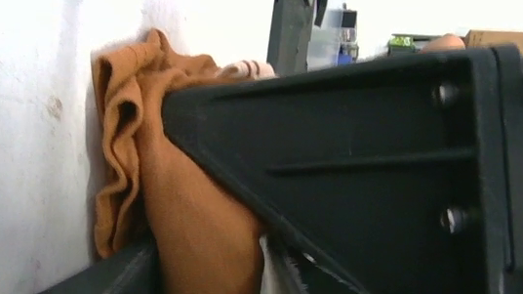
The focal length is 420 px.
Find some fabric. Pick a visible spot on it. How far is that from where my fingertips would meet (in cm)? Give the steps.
Where the fingertips would meet: pixel (214, 232), depth ≈ 14.9 cm
Fabric: pixel (160, 193), depth ≈ 11.5 cm
Forward = object depth − fingertip depth = 11.5 − 14.9 = -3.4 cm
Right of the fingertips ≈ -1.3 cm
Down from the fingertips ≈ -1.4 cm
Distance = √(forward² + right² + down²) = √((-3.4)² + (-1.3)² + (-1.4)²) = 3.9 cm
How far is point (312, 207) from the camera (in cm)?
10.9
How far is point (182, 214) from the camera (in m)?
0.114
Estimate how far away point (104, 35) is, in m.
0.108
